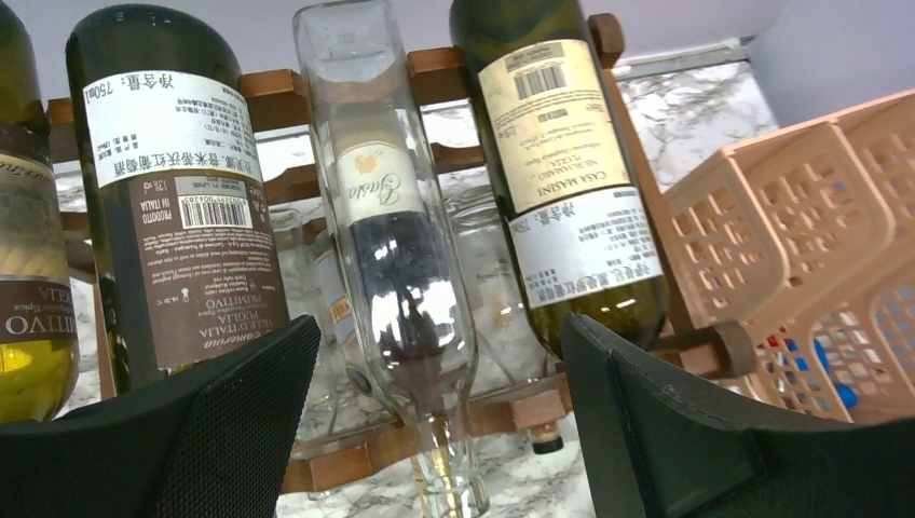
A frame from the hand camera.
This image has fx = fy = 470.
Check whether the wine rack @ <700, 344> sits less than 3 inches away from the jaw tips. (yes/no) no
Exercise: find the lateral displacement from the fingertips to the green wine bottle @ <39, 344>. left 6.8 inches
What distance along the pointing axis separates the jaws from the green wine bottle @ <39, 344>? 0.8 inches
